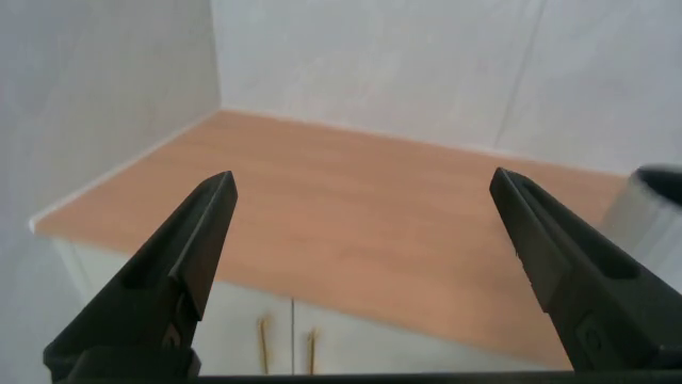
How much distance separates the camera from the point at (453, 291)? Around 503 millimetres
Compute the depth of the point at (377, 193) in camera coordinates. Around 698 millimetres
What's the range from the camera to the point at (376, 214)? Around 638 millimetres
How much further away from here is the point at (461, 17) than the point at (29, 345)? Around 171 millimetres
